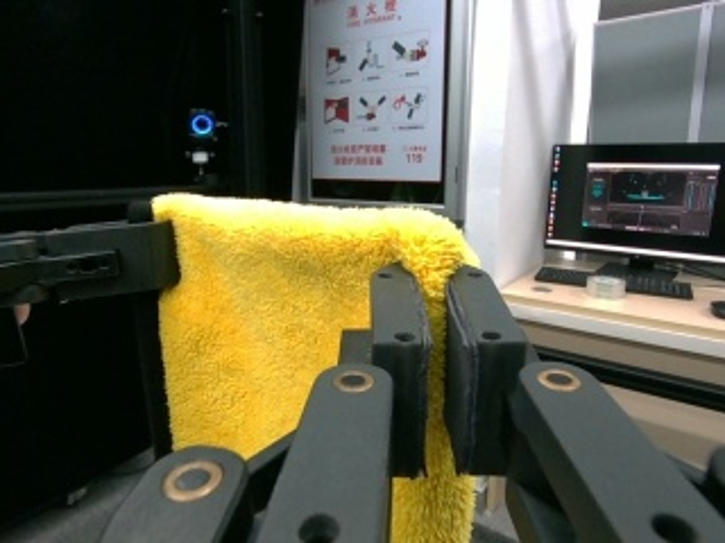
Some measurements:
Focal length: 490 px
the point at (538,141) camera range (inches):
59.8
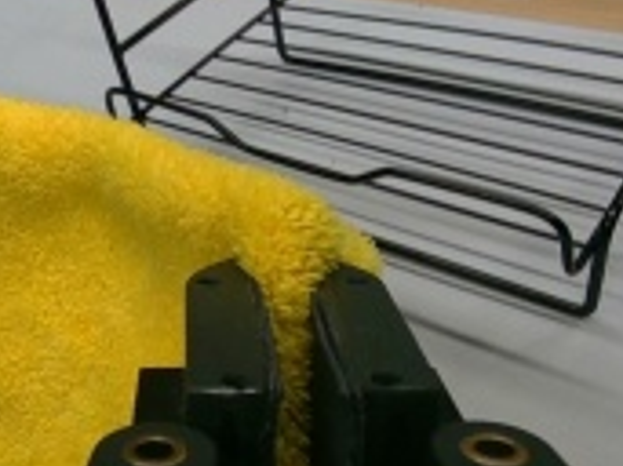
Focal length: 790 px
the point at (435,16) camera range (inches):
17.3
